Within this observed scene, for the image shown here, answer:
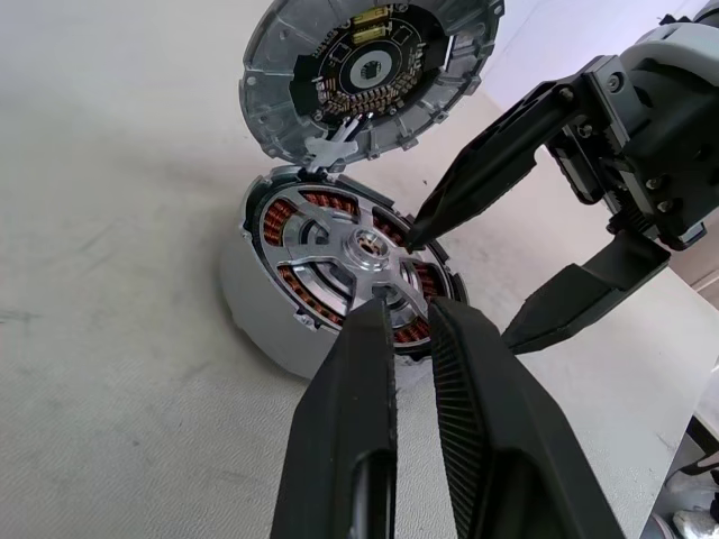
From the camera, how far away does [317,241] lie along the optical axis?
168mm

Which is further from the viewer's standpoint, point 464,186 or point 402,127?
point 402,127

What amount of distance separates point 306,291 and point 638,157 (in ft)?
0.397

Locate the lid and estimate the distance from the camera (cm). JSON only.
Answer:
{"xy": [371, 70], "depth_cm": 16.1}

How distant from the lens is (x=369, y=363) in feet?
0.235

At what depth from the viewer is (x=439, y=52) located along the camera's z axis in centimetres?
16.5

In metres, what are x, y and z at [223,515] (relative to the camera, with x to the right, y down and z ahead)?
(-0.036, 0.065, 0.116)

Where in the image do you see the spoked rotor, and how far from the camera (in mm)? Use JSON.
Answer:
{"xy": [345, 256], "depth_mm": 165}

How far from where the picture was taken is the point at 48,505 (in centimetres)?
9.8

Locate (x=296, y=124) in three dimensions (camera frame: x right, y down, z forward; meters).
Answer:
(-0.023, -0.055, 0.164)

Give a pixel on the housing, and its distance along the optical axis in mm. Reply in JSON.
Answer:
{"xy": [263, 337], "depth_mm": 145}

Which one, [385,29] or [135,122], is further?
[135,122]

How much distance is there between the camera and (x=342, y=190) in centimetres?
19.7

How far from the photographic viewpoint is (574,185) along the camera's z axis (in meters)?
0.198

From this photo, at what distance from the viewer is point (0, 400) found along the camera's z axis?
0.107 meters

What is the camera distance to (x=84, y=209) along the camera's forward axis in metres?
0.159

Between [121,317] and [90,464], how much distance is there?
47 millimetres

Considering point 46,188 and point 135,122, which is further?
point 135,122

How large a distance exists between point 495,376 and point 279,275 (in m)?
0.091

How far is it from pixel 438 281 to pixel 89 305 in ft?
0.424
